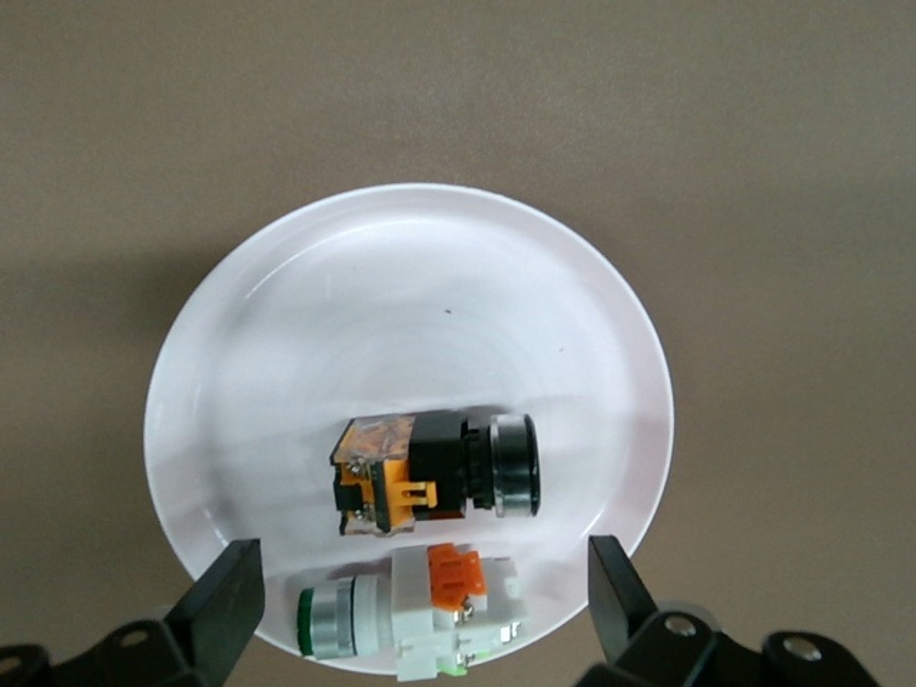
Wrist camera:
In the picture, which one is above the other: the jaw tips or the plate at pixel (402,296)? The plate at pixel (402,296).
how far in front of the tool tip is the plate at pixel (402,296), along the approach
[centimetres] Approx. 4.3 centimetres.
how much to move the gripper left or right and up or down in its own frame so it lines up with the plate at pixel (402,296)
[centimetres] Left by 0.9 centimetres and up by 7.3 centimetres.
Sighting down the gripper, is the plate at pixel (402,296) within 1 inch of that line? No.
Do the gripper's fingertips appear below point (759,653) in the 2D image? No.
